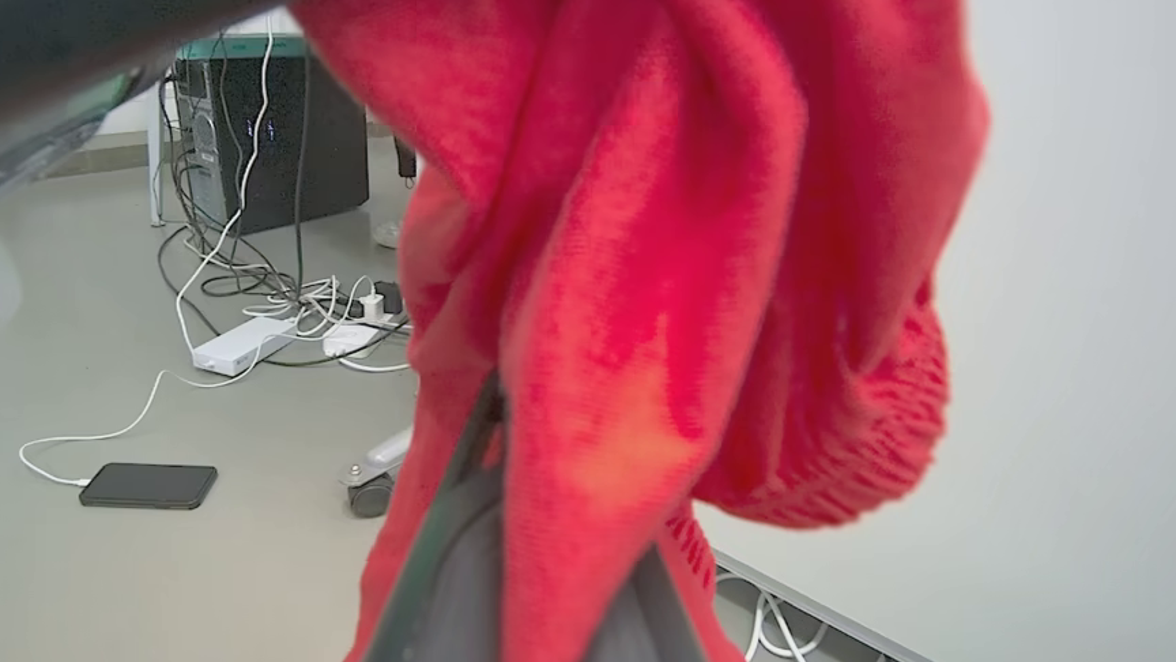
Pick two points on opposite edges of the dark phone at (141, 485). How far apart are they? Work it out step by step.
Actual span ≈ 17.0 cm
Opposite edges: (89, 484), (209, 488)
Apparent span = √((209 - 89)² + (488 - 484)²) = 120 px
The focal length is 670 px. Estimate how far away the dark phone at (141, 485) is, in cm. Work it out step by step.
Distance from the camera = focal length · actual span / apparent span = 670 · 17.0 / 120 = 94.9 cm
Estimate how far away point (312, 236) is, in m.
1.960
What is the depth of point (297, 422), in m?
1.094
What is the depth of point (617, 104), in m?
0.069
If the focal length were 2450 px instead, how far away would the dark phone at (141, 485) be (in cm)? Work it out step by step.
Distance from the camera = focal length · actual span / apparent span = 2450 · 17.0 / 120 = 347.1 cm
